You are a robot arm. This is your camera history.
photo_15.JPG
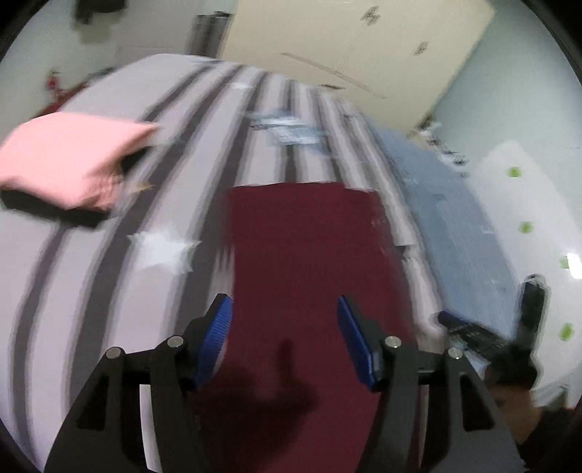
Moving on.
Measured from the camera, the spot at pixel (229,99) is 17.8 in away.
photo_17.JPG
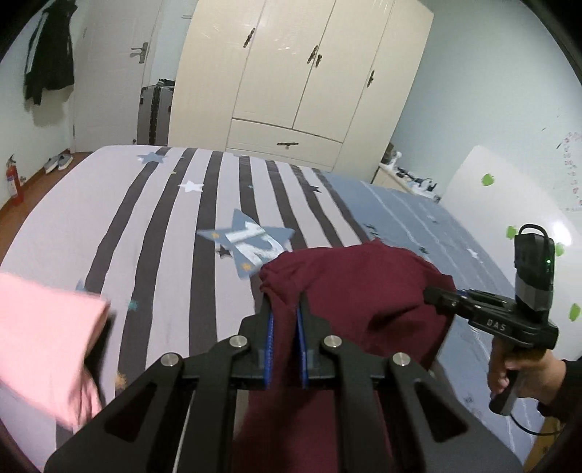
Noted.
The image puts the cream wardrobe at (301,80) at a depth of 44.7 in.
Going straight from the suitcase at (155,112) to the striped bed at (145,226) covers 51.0 in.
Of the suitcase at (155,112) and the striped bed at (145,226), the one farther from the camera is the suitcase.
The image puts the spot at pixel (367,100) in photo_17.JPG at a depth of 50.5 in.
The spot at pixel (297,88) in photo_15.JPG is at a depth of 25.9 in.
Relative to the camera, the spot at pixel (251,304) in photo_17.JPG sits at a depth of 11.9 in.
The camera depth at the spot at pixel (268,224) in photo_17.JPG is 18.0 in.
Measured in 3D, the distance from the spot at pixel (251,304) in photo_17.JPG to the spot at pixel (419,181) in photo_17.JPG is 58.8 in.
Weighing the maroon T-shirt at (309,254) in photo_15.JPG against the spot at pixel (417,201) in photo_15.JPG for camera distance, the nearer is the maroon T-shirt at (309,254) in photo_15.JPG.
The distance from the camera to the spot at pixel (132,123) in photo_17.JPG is 56.4 in.
